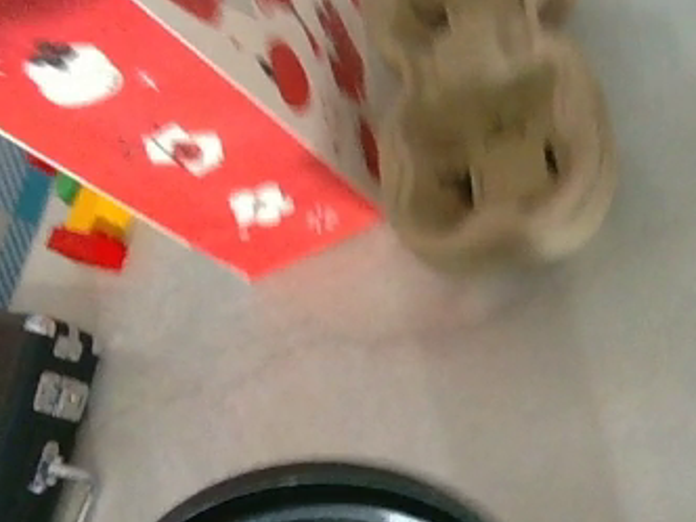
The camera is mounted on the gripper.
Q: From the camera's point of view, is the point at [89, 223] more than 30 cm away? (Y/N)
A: Y
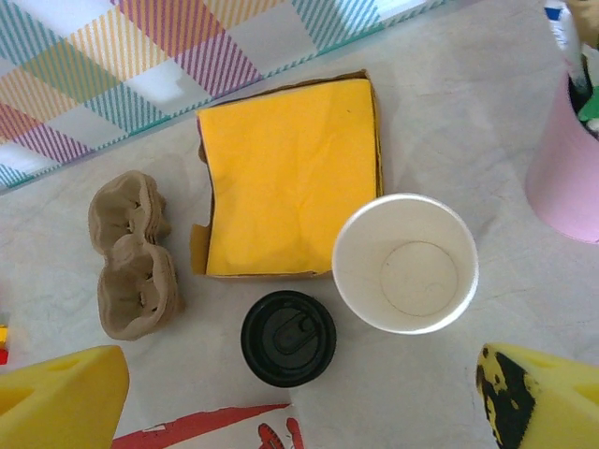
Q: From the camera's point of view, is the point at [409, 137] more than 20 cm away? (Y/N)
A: Y
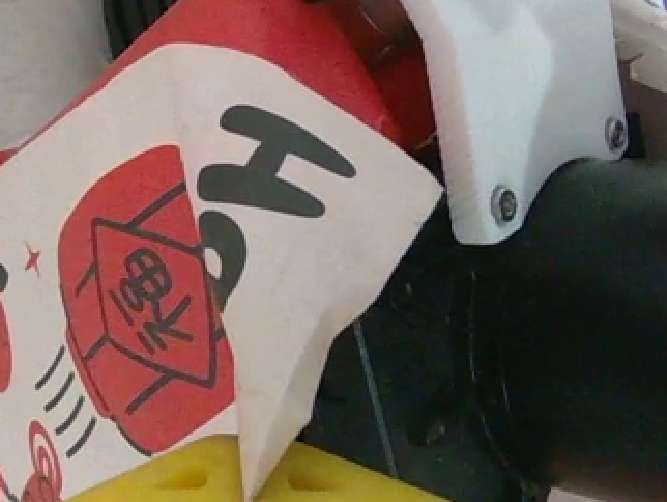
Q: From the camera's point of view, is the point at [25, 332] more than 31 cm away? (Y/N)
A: N
